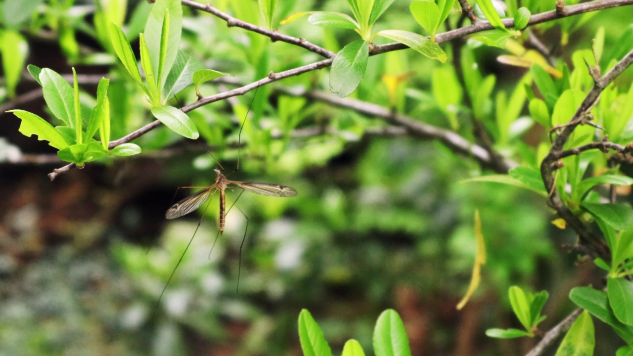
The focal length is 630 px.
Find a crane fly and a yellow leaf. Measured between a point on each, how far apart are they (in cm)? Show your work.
Crane fly: at (210, 191), depth: about 23.3 cm
Yellow leaf: at (476, 263), depth: about 23.5 cm
Gap in the image plane: about 10.3 cm
Depth gap = 23.5 - 23.3 = 0.2 cm
Distance = sqrt(gap in the image plane^2 + depth gap^2) = sqrt(10.3^2 + 0.2^2) = 10.3 cm
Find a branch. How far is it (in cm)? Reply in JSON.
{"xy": [413, 128], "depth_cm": 31.8}
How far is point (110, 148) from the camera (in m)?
0.185
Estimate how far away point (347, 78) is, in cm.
17.9
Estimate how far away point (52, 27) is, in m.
0.324
